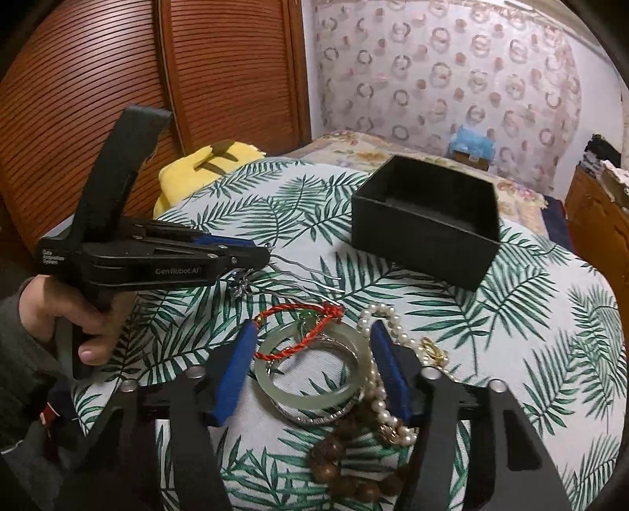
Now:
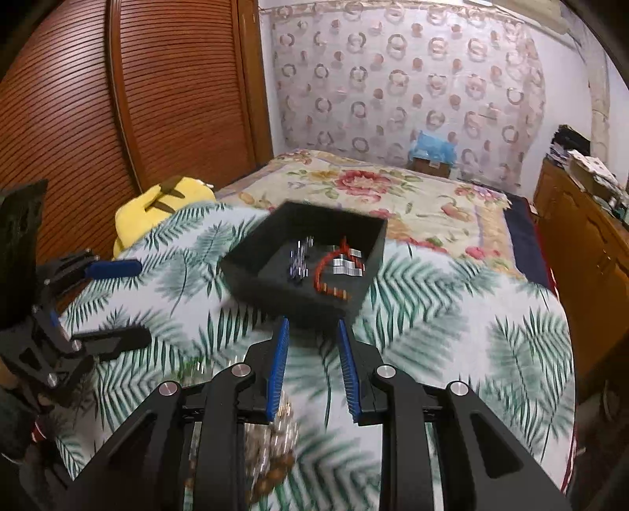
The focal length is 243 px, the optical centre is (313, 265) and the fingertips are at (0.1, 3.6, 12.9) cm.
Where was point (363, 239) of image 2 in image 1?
[470, 201]
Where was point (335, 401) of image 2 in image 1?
[479, 347]
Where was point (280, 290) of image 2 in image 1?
[431, 222]
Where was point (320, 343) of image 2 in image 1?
[453, 292]
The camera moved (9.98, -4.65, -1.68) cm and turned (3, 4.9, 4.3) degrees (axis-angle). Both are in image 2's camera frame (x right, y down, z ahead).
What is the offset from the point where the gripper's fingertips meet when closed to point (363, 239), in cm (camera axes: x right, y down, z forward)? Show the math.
In image 1: (470, 201)
Lens distortion: too large to triangulate
Depth by eye ≈ 26.7 cm
Right of the camera = (x - centre x) * depth / focal length = (363 - 313) * 26.7 / 243 = 5.5 cm
Down from the camera = (y - centre y) * depth / focal length = (239 - 265) * 26.7 / 243 = -2.9 cm
Offset = (right, down, depth) - fingertips = (5.5, -2.9, 26.7) - (0.1, 3.6, 12.9) = (5.4, -6.5, 13.8) cm
Between the fingers? no
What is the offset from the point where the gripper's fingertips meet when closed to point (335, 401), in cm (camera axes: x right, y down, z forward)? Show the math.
In image 1: (479, 347)
Lens distortion: too large to triangulate
Depth by eye ≈ 16.7 cm
Right of the camera ≈ 1.7 cm
Down from the camera ≈ 10.6 cm
Offset = (right, down, depth) - fingertips = (1.7, 10.6, 16.7) - (0.1, 3.6, 12.9) = (1.6, 7.0, 3.8) cm
Between the fingers? no
